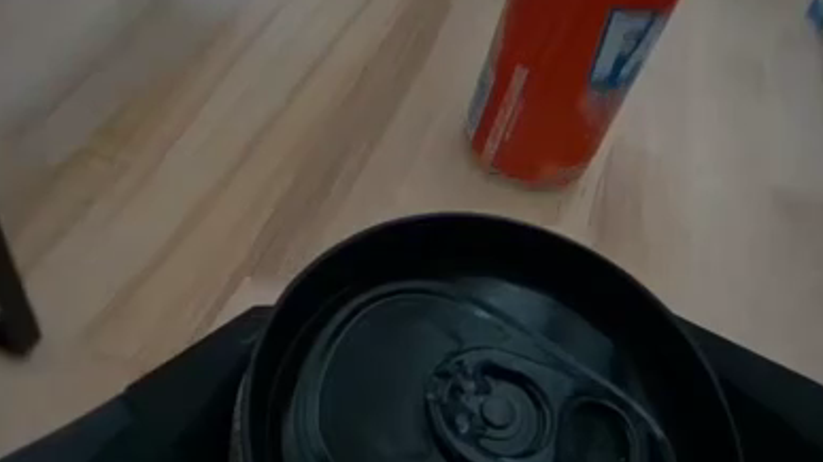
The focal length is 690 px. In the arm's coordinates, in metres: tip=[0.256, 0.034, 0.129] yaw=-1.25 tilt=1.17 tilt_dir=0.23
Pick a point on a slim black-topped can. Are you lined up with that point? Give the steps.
Slim black-topped can: at (488, 420)
Going straight down, the gripper lands at: (455, 343)
Gap right in the picture ≈ -0.003 m
Gap up in the picture ≈ -0.025 m
Picture right, in the arm's axes = (cos(yaw), sin(yaw)) = (cos(-1.25), sin(-1.25)) = (0.315, -0.949)
Picture up, in the arm's axes = (-sin(yaw), cos(yaw)) = (0.949, 0.315)
Move = gap right * picture right + gap up * picture up = -0.003 * (0.315, -0.949) + (-0.025) * (0.949, 0.315) = (-0.025, -0.005) m
Goal = tip + move = (0.256, 0.034) + (-0.025, -0.005) = (0.231, 0.029) m
Distance to move = sqrt((-0.025)^2 + (-0.005)^2) = 0.025 m
Lined up (within 0.02 m)? 0.025 >= 0.02, so no
